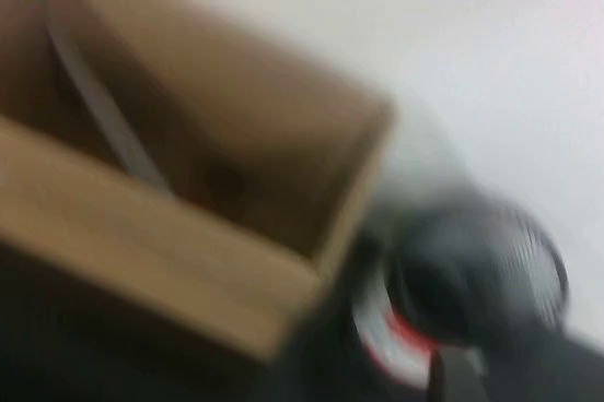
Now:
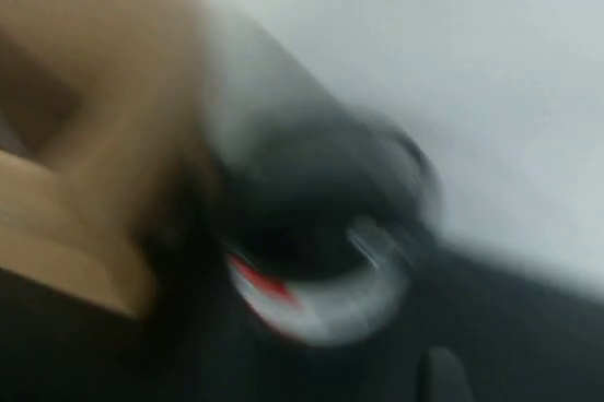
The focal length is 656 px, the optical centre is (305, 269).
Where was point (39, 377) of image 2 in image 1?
out of view
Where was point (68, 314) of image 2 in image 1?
out of view
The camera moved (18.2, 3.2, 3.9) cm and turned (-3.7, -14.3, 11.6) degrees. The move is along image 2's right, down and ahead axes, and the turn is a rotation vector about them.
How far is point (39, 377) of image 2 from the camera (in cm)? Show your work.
Match in image 1: out of view, so can't triangulate
Depth by eye ≈ 32.6 cm
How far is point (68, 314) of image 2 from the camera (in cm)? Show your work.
Match in image 1: out of view, so can't triangulate
Depth by eye ≈ 33.9 cm
